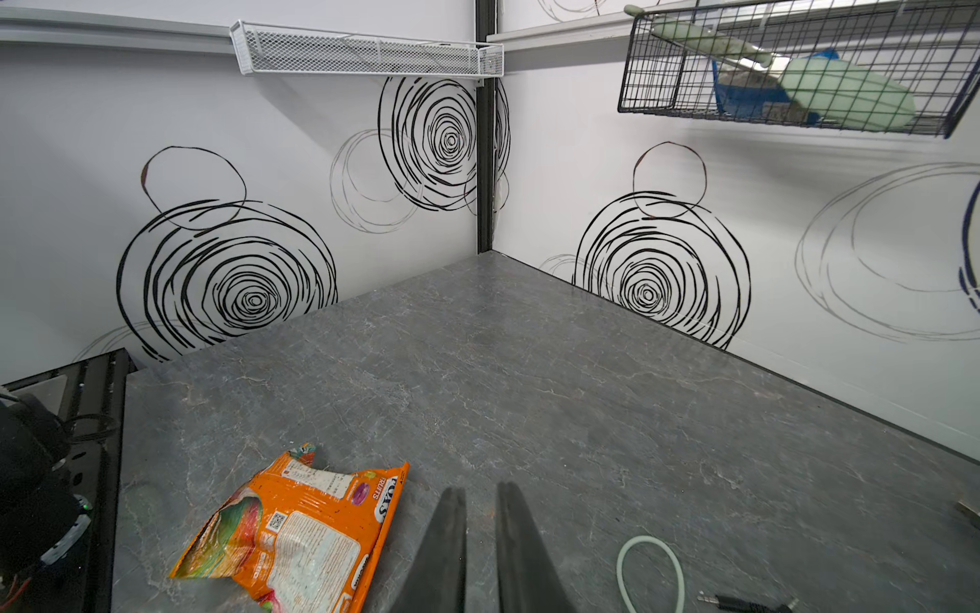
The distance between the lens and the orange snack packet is 26.1 centimeters.
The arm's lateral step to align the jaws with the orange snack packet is 13.9 centimeters left.
